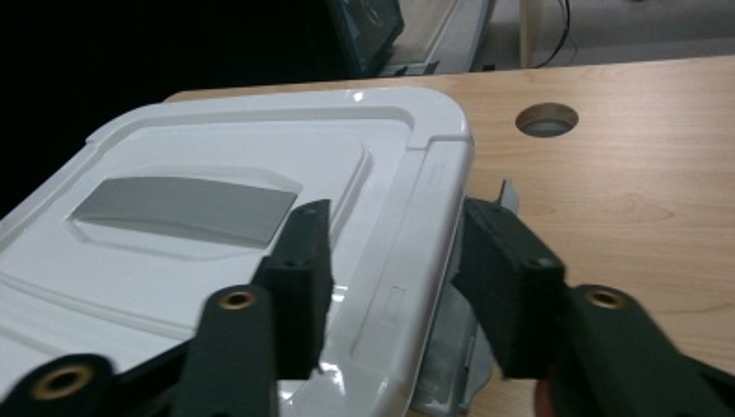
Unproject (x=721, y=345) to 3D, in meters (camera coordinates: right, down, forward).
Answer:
(0.175, 0.068, 0.200)

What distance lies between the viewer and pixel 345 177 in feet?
0.571

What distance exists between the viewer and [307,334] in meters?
0.074

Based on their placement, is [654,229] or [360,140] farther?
[654,229]

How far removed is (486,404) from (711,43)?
172.7 centimetres

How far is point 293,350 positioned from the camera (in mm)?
75

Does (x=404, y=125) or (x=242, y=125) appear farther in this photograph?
(x=242, y=125)

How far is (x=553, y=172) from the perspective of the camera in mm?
306

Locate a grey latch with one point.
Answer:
(454, 358)

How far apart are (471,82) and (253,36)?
121.5 centimetres

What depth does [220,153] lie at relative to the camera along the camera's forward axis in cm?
21.5

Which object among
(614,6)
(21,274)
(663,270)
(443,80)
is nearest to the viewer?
(21,274)

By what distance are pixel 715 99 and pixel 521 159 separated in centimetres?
15.2

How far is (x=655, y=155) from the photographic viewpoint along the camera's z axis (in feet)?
0.955

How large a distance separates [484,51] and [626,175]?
1.630 meters

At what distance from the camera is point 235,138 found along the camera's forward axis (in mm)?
222

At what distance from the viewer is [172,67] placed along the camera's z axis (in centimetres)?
126.8

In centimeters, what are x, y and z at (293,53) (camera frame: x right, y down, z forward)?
(-27.0, -56.4, 146.0)
